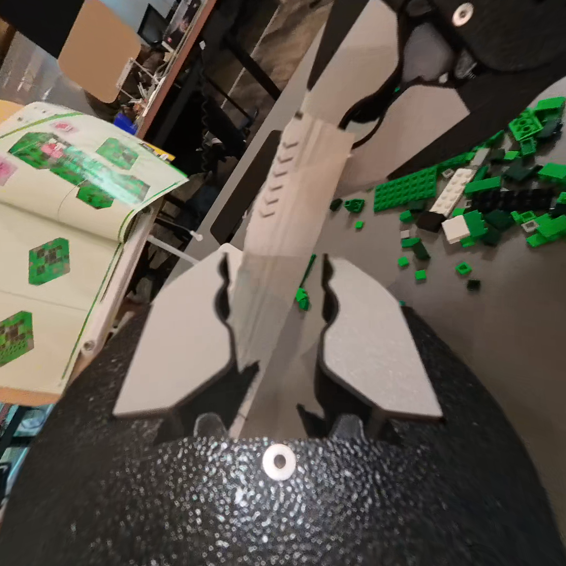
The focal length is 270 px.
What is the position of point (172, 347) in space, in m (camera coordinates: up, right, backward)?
(-0.018, -0.031, -0.076)

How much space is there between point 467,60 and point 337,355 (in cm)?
12.9

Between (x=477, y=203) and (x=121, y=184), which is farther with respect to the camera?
(x=121, y=184)

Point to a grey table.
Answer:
(513, 353)

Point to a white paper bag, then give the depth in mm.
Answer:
(289, 202), 116 mm

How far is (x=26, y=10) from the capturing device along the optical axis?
0.96m

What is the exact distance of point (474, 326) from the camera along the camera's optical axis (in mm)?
209

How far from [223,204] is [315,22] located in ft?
9.24

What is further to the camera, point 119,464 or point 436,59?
point 436,59

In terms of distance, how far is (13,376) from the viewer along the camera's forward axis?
29.9 centimetres

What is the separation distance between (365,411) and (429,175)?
0.896 ft

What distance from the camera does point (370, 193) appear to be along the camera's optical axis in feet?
1.05

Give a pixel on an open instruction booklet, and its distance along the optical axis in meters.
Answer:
(40,230), 0.322 meters

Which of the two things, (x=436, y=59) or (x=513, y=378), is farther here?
(x=513, y=378)

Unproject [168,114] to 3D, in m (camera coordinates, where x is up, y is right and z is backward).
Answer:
(0.927, -0.626, -1.438)

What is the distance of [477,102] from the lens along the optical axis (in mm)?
114

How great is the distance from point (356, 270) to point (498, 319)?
15.6 centimetres

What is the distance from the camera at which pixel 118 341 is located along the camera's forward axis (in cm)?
7.8

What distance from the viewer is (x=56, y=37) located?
106.7cm

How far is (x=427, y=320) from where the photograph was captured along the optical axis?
0.23 metres
